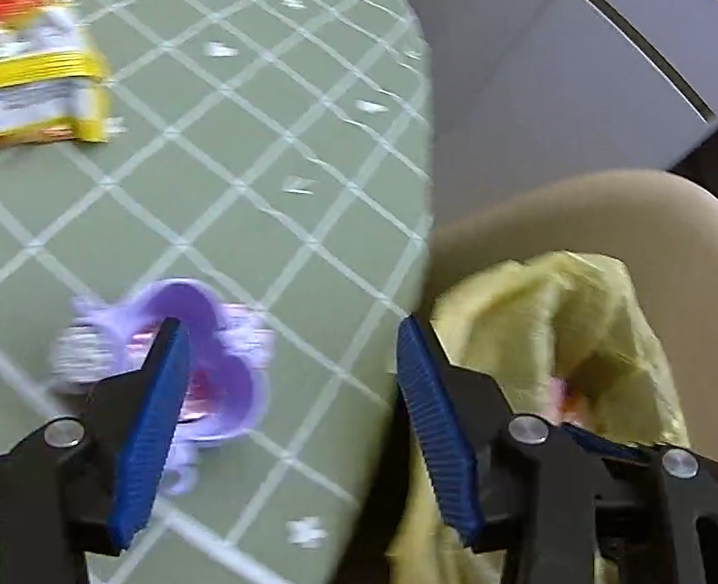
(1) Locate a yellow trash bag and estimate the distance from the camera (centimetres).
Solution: (576, 344), 33.9 cm
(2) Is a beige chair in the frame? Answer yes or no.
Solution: yes
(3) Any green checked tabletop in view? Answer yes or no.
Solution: yes
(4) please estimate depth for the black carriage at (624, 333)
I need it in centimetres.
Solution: not found
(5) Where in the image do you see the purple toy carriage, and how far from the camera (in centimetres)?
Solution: (209, 353), 20.0 cm
